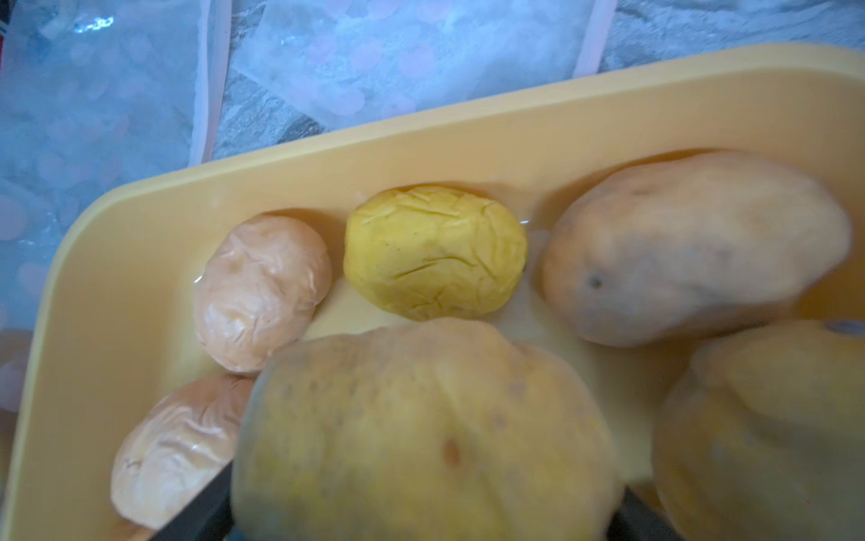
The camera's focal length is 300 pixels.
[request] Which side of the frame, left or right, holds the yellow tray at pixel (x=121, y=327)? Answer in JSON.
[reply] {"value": "left"}
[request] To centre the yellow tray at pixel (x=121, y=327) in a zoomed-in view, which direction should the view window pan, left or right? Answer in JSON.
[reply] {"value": "left"}
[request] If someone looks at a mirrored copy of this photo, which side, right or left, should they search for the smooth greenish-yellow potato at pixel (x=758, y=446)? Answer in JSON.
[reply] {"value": "left"}
